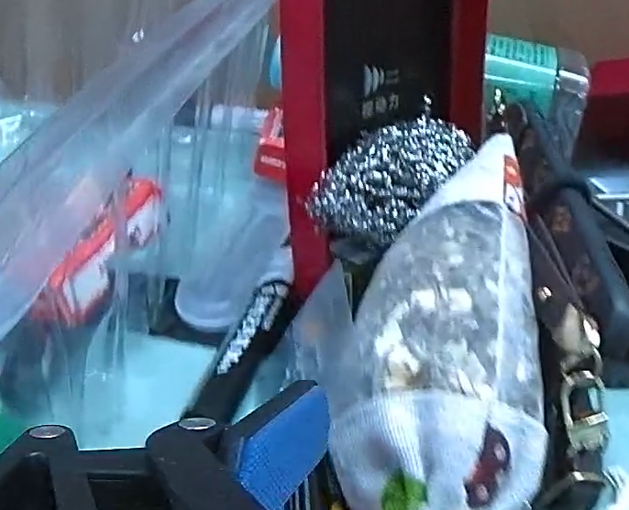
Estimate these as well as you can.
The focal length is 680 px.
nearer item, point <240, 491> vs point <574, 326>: Point <240, 491>
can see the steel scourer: Yes
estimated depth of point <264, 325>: 0.238 metres
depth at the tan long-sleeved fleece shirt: Not found
